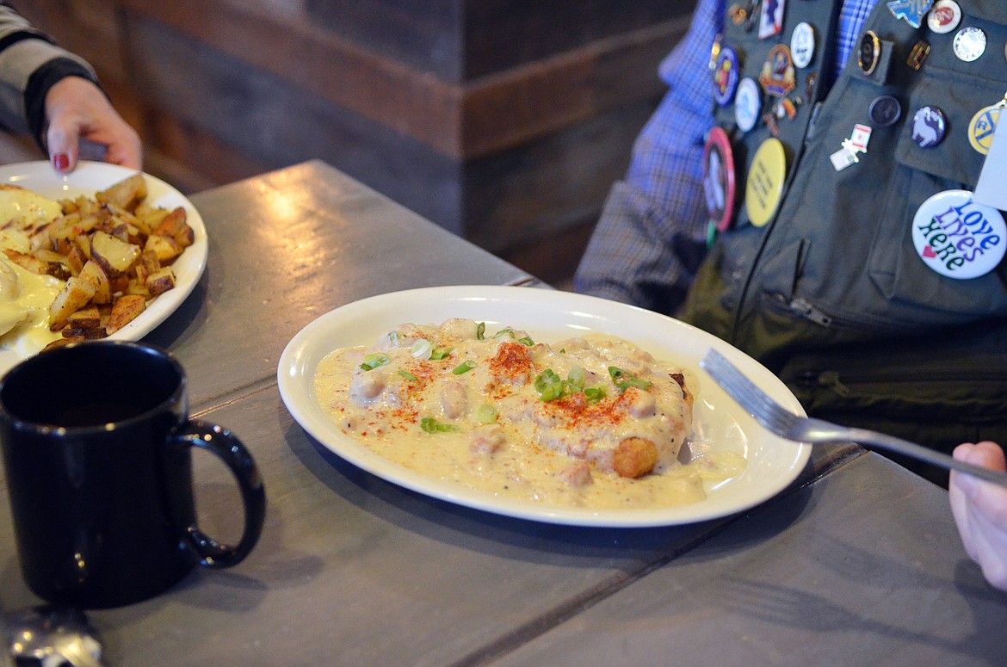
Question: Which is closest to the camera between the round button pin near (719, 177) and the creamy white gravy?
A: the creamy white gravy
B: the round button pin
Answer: A

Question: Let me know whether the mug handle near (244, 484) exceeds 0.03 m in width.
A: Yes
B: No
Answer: A

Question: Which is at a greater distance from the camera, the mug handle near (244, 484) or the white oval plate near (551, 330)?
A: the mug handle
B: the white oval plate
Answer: B

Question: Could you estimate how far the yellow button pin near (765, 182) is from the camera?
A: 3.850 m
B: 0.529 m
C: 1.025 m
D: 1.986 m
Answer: C

